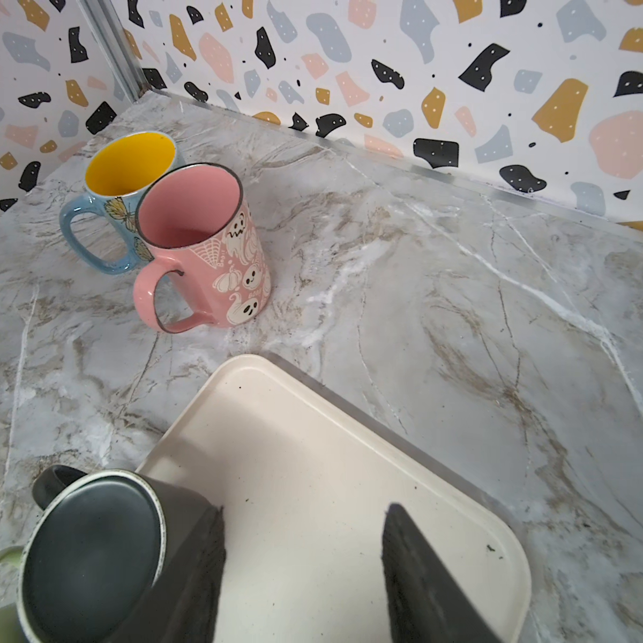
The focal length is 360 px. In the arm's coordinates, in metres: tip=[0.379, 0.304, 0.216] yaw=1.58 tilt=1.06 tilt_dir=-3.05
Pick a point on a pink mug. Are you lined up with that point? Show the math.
Pink mug: at (195, 224)
Spot straight below the gripper: (337, 554)
Offset right in the image ≈ -0.113 m
Offset up in the image ≈ 0.241 m
Image right, in the arm's axes = (cos(yaw), sin(yaw)) = (cos(1.58), sin(1.58)) = (-0.009, 1.000)
Image up, in the arm's axes = (-sin(yaw), cos(yaw)) = (-1.000, -0.009)
Move = offset right × image right + offset up × image up = -0.113 × (-0.009, 1.000) + 0.241 × (-1.000, -0.009) = (-0.240, -0.115) m
New position = tip + move = (0.379, 0.304) + (-0.240, -0.115) = (0.139, 0.189) m
Length of the move = √((-0.240)² + (-0.115)²) = 0.266 m
Lined up (within 0.02 m)? 0.266 ≥ 0.02, so no
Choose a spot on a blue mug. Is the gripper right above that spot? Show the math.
Blue mug: at (137, 157)
Spot straight below the gripper: (337, 554)
Offset right in the image ≈ -0.169 m
Offset up in the image ≈ 0.306 m
Image right, in the arm's axes = (cos(yaw), sin(yaw)) = (cos(1.58), sin(1.58)) = (-0.009, 1.000)
Image up, in the arm's axes = (-sin(yaw), cos(yaw)) = (-1.000, -0.009)
Move = offset right × image right + offset up × image up = -0.169 × (-0.009, 1.000) + 0.306 × (-1.000, -0.009) = (-0.304, -0.172) m
New position = tip + move = (0.379, 0.304) + (-0.304, -0.172) = (0.075, 0.132) m
Length of the move = √((-0.304)² + (-0.172)²) = 0.349 m
Lined up (within 0.02 m)? 0.349 ≥ 0.02, so no
